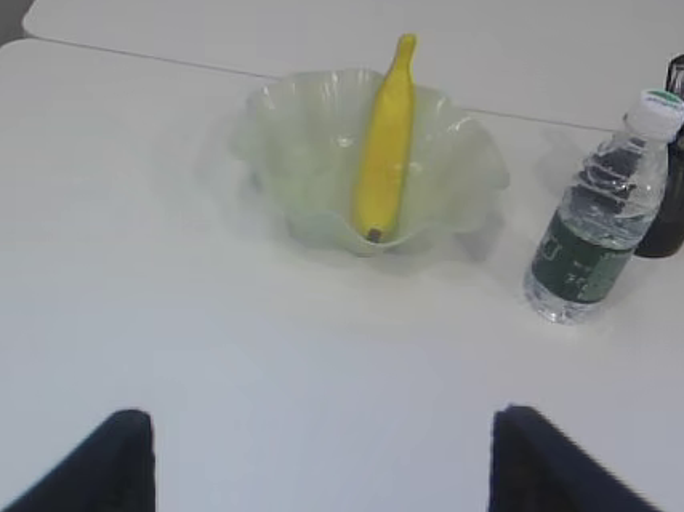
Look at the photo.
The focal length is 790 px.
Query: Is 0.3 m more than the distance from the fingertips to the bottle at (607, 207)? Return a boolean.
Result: False
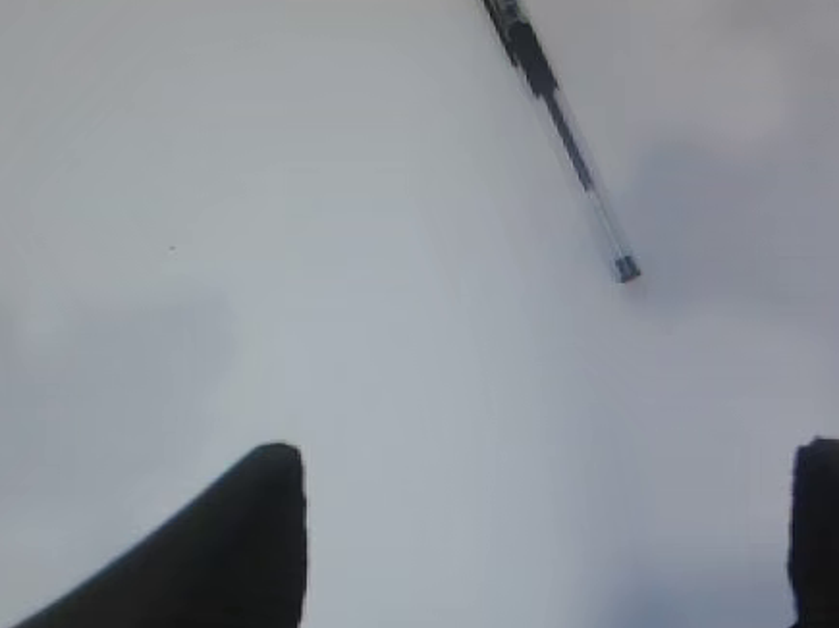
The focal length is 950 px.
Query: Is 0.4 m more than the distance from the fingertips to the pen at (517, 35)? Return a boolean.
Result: True
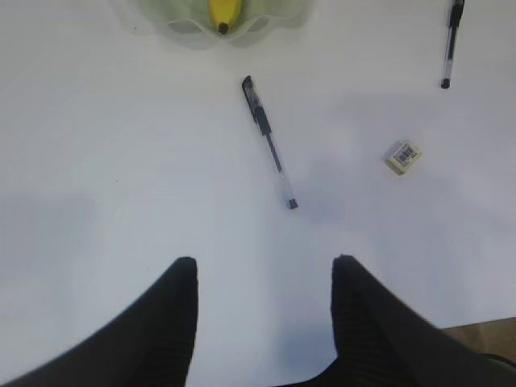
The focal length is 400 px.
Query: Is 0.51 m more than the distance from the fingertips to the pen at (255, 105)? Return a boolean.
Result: True
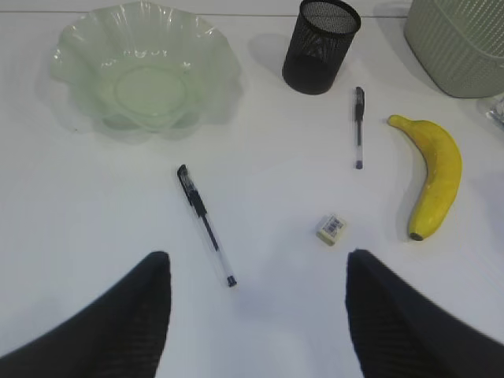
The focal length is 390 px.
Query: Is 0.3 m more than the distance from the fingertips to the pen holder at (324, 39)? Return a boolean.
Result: False
